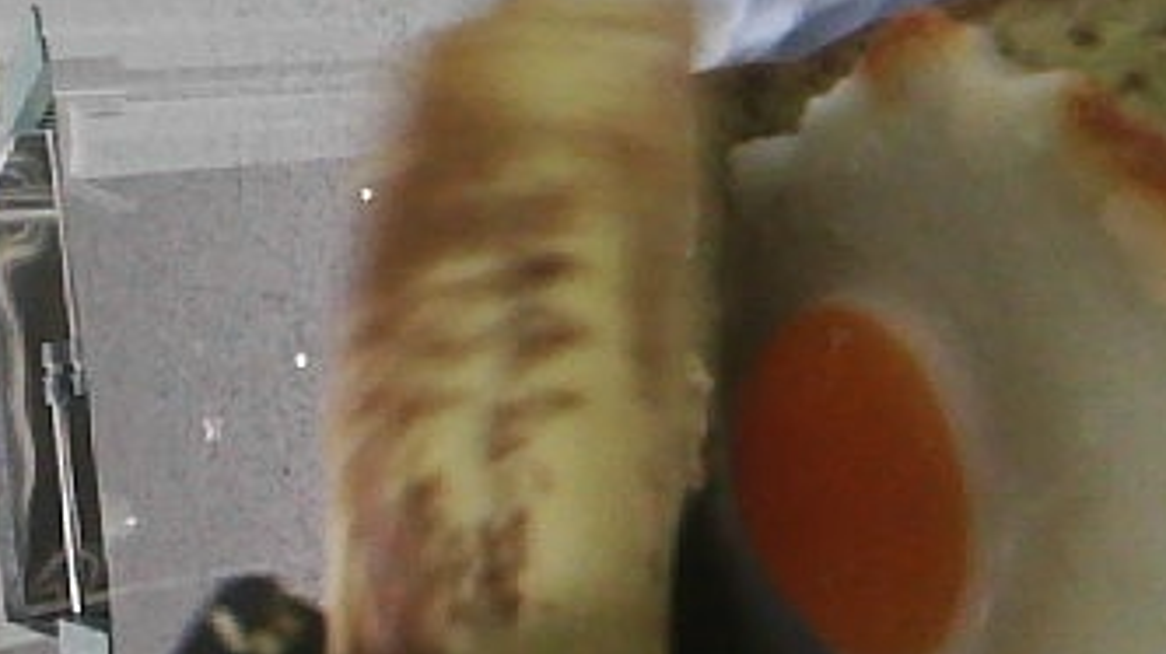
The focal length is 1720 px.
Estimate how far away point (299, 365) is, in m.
0.513
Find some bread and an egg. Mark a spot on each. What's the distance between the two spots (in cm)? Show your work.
Bread: pixel (519, 449), depth ≈ 10.6 cm
Egg: pixel (1020, 477), depth ≈ 15.4 cm
Gap across the image ≈ 4.7 cm
Depth gap = 15.4 − 10.6 = 4.8 cm
Straight-line distance = √(gap across the image² + depth gap²) = √(4.7² + 4.8²) = 6.7 cm
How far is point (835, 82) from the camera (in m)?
0.192
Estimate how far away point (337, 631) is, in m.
0.109
